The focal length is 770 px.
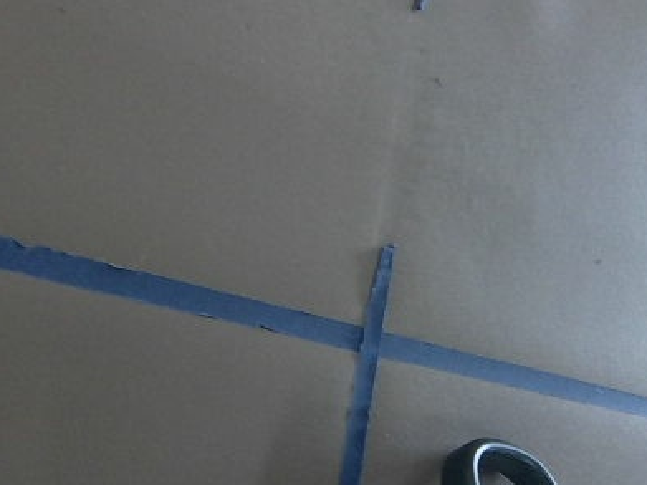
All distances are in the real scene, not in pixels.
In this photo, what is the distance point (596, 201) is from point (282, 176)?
187mm

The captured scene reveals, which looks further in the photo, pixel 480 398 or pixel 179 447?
pixel 480 398

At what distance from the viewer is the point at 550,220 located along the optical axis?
1.210ft

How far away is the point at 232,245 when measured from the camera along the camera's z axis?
0.271 metres

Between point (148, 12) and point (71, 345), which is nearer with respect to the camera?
point (71, 345)

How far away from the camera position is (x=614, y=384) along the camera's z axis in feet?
1.259

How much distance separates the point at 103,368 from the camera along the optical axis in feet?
0.790

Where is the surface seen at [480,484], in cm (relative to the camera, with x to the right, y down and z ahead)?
(6.5, 10.0, 32.3)

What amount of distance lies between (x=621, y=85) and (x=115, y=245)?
0.968ft

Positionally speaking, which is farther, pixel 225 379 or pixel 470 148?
pixel 470 148

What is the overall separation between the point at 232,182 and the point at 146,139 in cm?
3.4

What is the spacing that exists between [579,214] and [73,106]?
0.251 m

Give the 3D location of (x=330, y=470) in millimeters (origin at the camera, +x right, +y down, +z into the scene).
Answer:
(2, 84, 285)

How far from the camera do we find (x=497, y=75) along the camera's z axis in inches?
14.09

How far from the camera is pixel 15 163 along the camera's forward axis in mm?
232

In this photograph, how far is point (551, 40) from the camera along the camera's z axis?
38.3 cm

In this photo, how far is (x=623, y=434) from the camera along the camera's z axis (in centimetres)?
38.3

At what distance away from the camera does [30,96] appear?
236 millimetres

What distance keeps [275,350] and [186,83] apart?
9.9cm

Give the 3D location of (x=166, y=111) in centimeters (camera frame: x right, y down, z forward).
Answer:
(-5.4, -4.5, 26.1)

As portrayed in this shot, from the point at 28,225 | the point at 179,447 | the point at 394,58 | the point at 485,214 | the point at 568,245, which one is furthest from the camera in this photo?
the point at 568,245

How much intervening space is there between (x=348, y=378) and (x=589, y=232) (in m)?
0.165

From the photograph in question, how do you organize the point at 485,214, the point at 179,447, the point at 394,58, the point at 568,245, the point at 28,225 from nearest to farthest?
the point at 28,225 → the point at 179,447 → the point at 394,58 → the point at 485,214 → the point at 568,245
